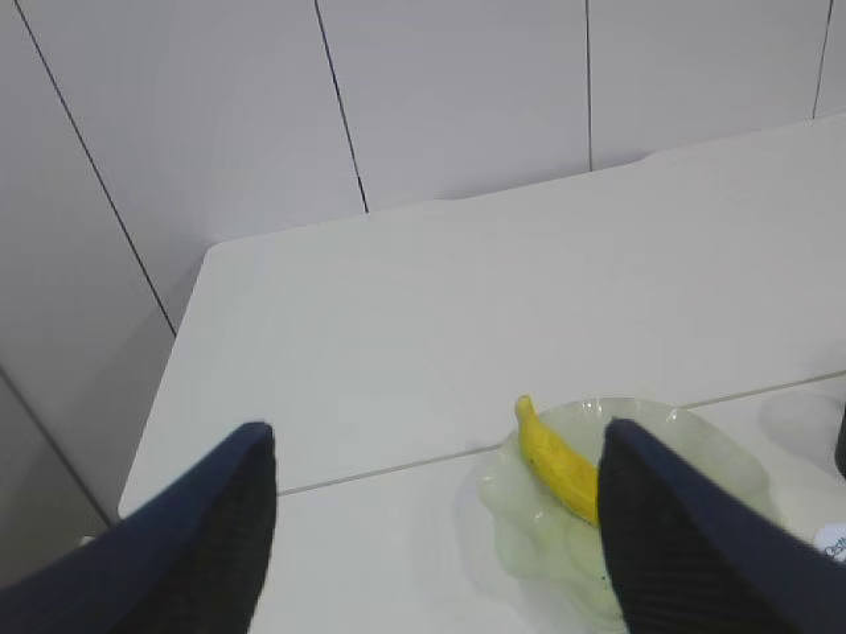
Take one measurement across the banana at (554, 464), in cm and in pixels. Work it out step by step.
Real span ≈ 3.8 cm
Opposite edges: (539, 479), (572, 448)
Apparent span = √((572 - 539)² + (479 - 448)²) = 45 px
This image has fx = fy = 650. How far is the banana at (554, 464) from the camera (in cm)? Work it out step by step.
Distance = focal length × real span / apparent span = 650 × 3.8 / 45 = 54.9 cm
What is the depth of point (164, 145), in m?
1.05
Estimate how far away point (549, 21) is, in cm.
99.9
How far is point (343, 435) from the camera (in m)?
0.69
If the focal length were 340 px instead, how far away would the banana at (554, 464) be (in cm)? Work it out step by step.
Distance = focal length × real span / apparent span = 340 × 3.8 / 45 = 28.7 cm
